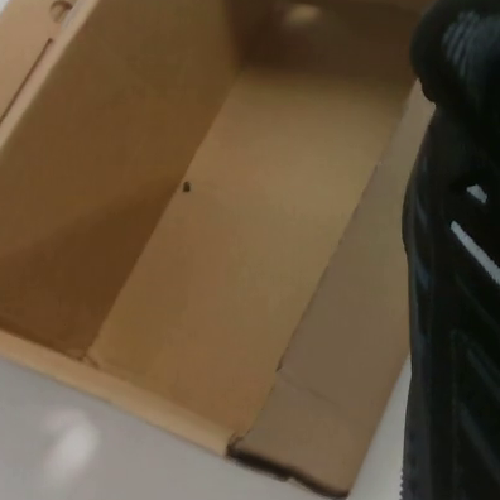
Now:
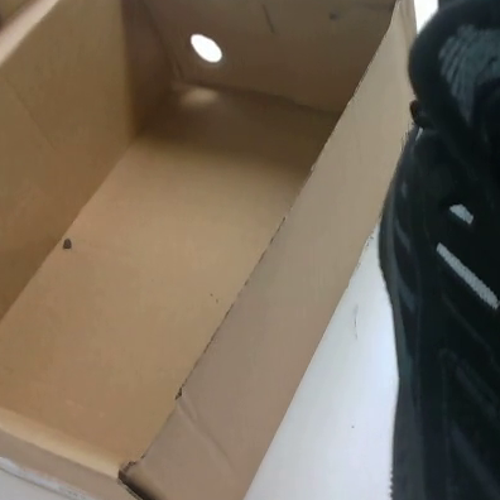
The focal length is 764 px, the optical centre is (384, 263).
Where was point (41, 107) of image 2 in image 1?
[140, 53]
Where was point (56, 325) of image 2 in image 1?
[182, 271]
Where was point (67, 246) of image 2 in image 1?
[186, 190]
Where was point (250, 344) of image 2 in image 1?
[354, 300]
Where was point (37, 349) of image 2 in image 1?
[167, 296]
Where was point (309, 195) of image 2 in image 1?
[405, 133]
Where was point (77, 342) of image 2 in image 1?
[203, 288]
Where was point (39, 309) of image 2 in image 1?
[167, 256]
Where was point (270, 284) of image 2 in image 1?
[369, 236]
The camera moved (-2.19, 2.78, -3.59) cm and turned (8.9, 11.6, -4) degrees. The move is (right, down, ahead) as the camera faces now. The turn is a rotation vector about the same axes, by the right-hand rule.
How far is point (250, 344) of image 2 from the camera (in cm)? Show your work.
In image 1: (354, 300)
Lens distortion: small
Corrected for the turn = (354, 300) rotated by (-8.9, -11.6, 4) degrees = (186, 416)
Disparity in y = 416 − 344 = 72 px
Pixels from centre = 416 − 263 = 153 px
Depth = (focal length × move down − pixels from centre × move ahead) / disparity = (764 × 2.78 − 153 × (-3.59)) / 72 = (2123.92 − (-549.27)) / 72 = 2673.19 / 72 = 37.1 cm
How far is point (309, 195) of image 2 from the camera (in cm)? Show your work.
In image 1: (405, 133)
Lens distortion: small
Corrected for the turn = (405, 133) rotated by (-8.9, -11.6, 4) degrees = (254, 249)
Disparity in x = 254 − 309 = -55 px
Pixels from centre = 254 − 384 = -130 px
Depth = (focal length × move right − pixels from centre × move ahead) / disparity = (764 × (-2.19) − (-130) × (-3.59)) / (-55) = (-1673.16 − 466.7) / (-55) = -2139.86 / (-55) = 38.9 cm
